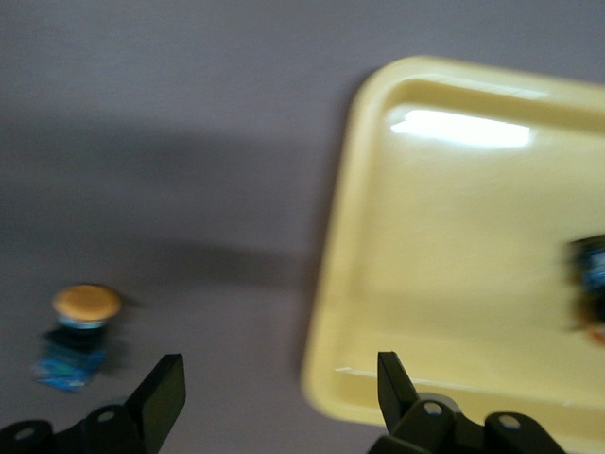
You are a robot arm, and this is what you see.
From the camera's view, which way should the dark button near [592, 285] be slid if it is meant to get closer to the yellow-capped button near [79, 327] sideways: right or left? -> left
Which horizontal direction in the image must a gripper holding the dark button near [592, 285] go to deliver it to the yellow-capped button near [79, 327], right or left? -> left
